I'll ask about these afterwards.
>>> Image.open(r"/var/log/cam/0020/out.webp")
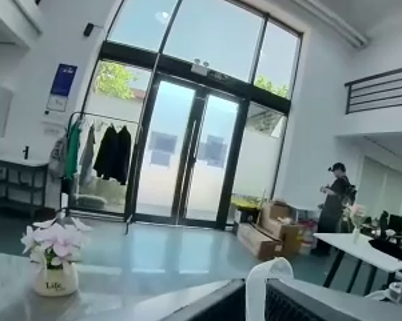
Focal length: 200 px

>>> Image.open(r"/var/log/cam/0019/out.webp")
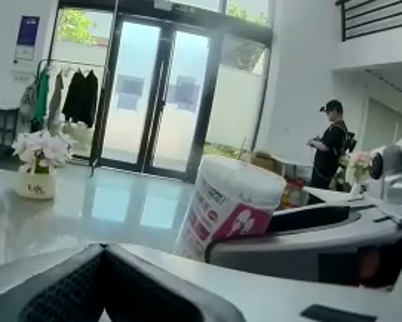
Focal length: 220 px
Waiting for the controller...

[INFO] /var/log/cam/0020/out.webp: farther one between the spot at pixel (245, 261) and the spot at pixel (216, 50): The spot at pixel (216, 50)
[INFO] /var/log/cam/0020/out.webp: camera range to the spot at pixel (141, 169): 3.22 m
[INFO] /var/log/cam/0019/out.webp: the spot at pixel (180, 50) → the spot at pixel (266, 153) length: 1.98 m
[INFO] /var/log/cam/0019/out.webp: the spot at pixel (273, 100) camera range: 3.62 m
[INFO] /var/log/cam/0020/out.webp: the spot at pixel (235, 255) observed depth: 2.53 m
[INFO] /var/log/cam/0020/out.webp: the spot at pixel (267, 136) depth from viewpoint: 3.68 m
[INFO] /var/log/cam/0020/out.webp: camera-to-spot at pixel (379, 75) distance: 2.95 m
